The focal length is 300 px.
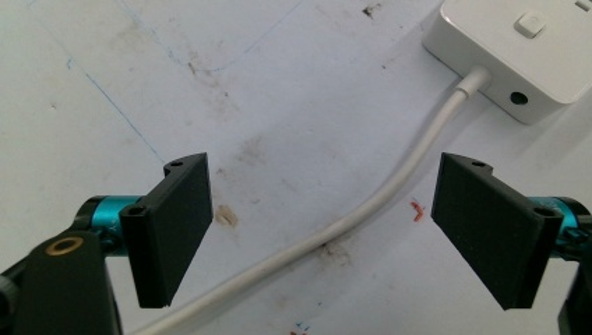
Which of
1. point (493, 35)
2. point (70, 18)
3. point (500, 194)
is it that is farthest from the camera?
point (70, 18)

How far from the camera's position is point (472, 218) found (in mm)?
87

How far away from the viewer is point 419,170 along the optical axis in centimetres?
18.1

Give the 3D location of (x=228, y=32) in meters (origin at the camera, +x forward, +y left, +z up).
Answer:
(0.214, 0.048, 0.095)

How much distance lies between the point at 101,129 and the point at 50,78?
0.06 metres

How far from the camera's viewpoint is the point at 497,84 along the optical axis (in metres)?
0.17

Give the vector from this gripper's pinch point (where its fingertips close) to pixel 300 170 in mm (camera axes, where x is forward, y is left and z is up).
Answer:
(74, 7, 5)

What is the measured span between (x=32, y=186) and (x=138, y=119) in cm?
8.4

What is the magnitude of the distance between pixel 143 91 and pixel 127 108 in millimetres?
16

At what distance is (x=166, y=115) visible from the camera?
20.4 centimetres

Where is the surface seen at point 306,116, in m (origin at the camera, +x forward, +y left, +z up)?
(0.195, -0.007, 0.033)

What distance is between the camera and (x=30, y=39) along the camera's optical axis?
0.750 feet

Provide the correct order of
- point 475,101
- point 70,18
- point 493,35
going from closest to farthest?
point 493,35 → point 475,101 → point 70,18

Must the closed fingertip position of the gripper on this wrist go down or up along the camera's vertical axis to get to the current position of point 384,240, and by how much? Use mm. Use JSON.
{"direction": "down", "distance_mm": 35}

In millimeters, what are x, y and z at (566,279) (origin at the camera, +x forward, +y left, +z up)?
(161, -145, -60)

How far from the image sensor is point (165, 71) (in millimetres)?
212

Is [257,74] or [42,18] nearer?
[257,74]

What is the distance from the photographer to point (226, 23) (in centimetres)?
21.5

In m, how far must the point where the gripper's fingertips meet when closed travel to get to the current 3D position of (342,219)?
0.07

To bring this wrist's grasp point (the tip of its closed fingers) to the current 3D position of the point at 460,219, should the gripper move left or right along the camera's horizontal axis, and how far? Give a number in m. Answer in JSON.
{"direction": "right", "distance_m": 0.041}

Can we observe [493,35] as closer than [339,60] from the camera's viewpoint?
Yes

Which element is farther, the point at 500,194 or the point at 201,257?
the point at 201,257

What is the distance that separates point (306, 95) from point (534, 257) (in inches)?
6.06

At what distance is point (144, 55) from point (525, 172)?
10.22 inches

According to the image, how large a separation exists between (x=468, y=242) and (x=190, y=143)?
0.548ft

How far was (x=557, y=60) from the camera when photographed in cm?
15.7

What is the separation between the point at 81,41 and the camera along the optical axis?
224 millimetres
